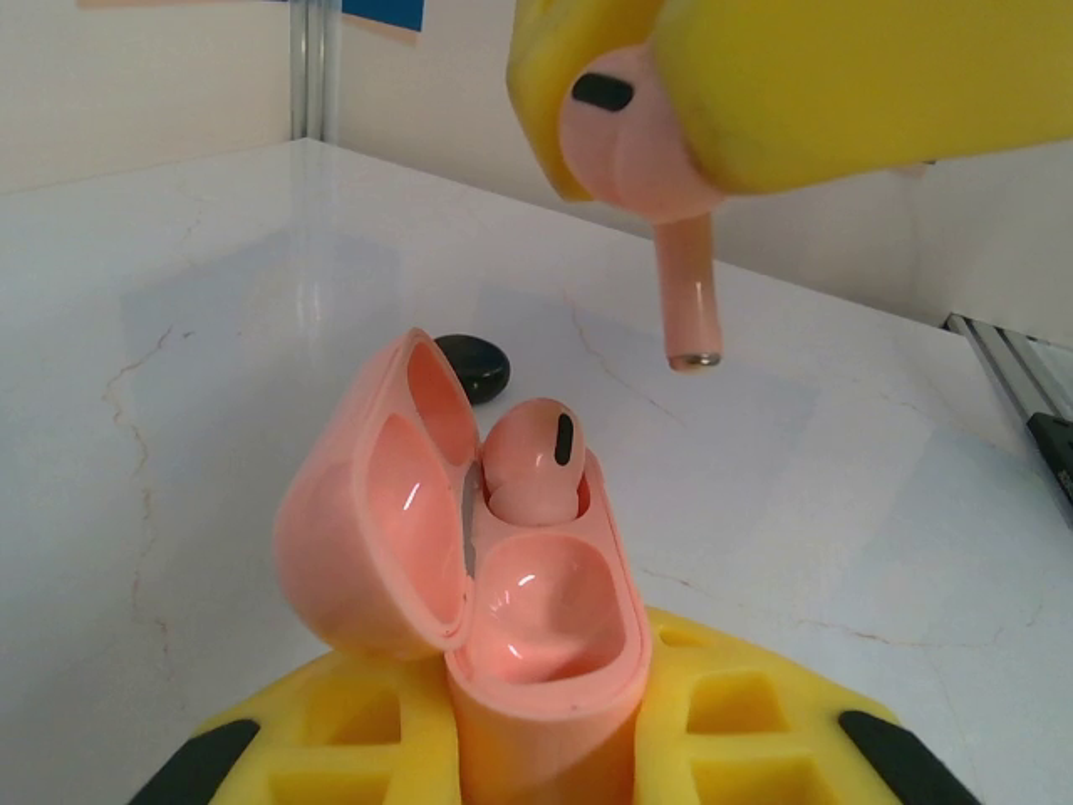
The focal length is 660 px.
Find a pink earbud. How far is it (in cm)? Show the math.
Location: (537, 462)
Edges: (482, 462), (584, 462)
Size in the image = 584 - 482 = 102 px
Actual size ~ 1.4 cm
Depth = focal length * actual size / size in the image = 660 * 1.4 / 102 = 9.1 cm
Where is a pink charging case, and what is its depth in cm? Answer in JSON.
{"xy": [545, 629], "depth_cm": 7.1}
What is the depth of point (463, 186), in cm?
68.6
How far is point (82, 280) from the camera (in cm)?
37.9
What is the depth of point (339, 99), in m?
0.766
